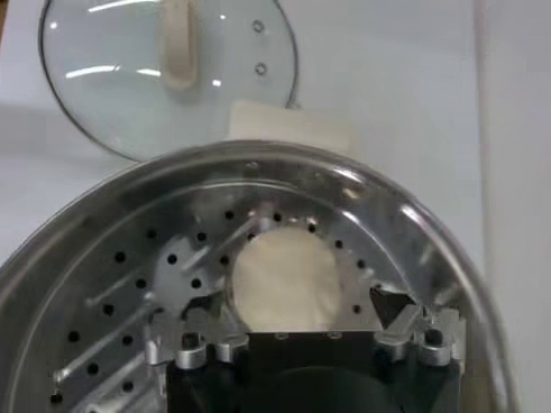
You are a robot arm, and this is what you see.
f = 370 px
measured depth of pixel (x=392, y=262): 27.4cm
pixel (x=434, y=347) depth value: 14.5cm
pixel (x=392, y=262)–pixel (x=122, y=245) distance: 19.1cm
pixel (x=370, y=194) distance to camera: 23.2cm
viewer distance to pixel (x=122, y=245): 24.6cm
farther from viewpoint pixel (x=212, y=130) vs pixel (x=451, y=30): Pixel (x=451, y=30)
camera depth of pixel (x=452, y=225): 47.5cm
